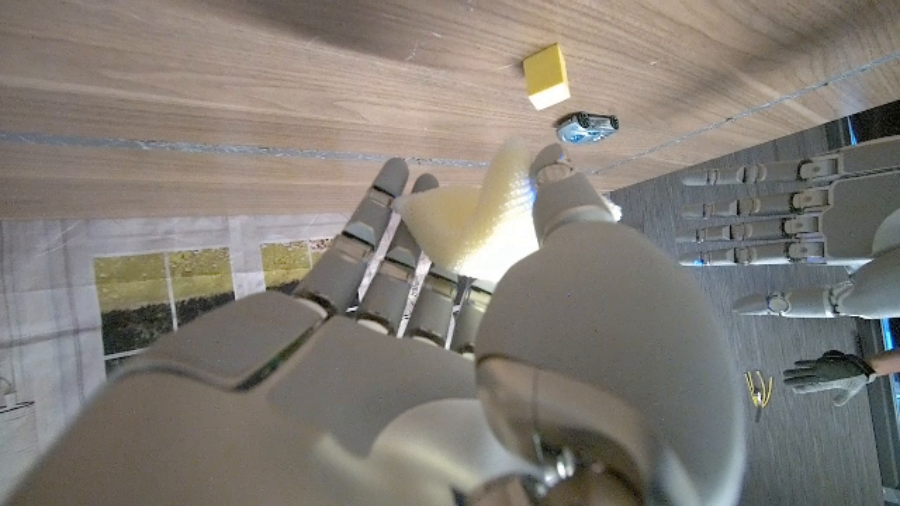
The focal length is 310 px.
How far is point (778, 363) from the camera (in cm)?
165.9
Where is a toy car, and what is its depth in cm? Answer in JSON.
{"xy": [587, 127], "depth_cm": 31.4}
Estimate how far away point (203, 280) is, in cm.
45.9
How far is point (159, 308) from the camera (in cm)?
43.2
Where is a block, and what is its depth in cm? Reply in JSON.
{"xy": [546, 75], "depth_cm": 21.0}
